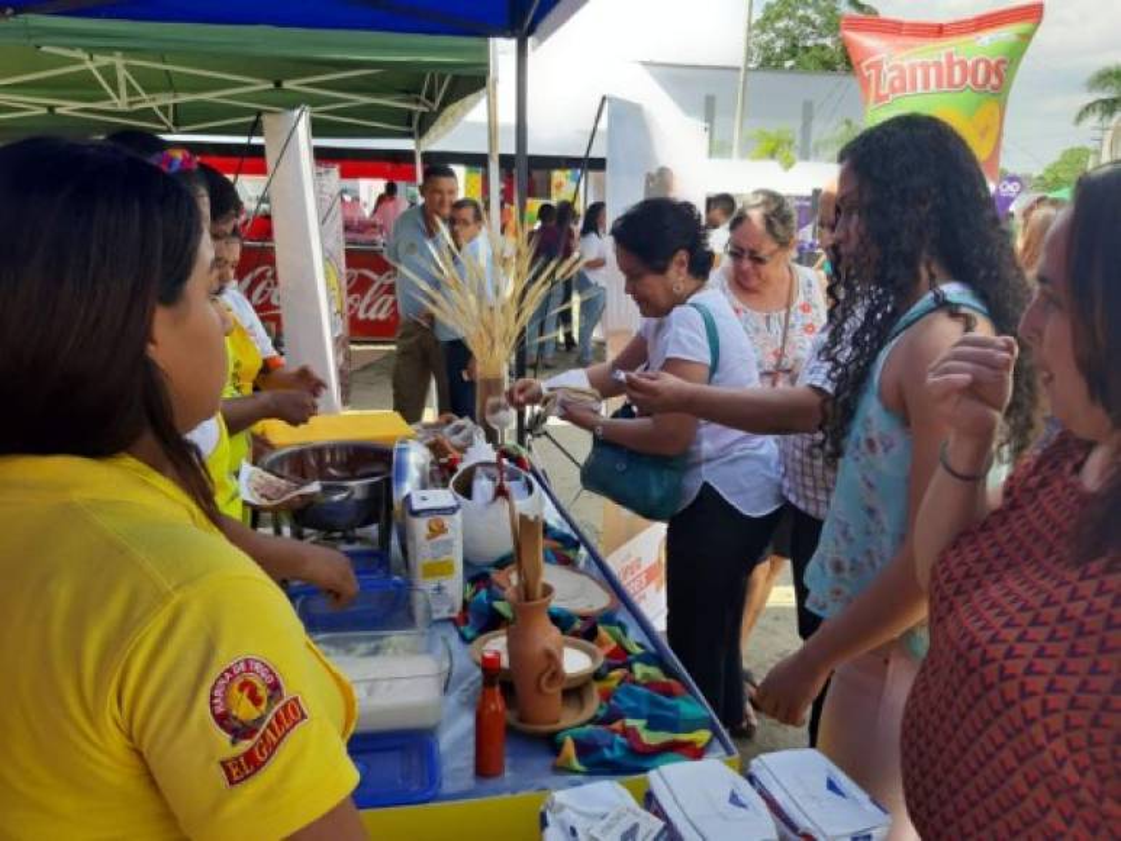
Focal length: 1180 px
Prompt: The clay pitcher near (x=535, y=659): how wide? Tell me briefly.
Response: The breadth of the clay pitcher near (x=535, y=659) is about 0.3 feet.

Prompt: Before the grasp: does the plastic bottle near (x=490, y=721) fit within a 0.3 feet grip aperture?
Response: Yep

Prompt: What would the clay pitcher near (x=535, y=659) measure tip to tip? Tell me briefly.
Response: The real-world length of the clay pitcher near (x=535, y=659) comes to approximately 0.7 feet.

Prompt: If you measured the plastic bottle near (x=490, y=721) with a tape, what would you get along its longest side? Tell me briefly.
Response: Measured along its longest side, the plastic bottle near (x=490, y=721) is about 0.6 feet.

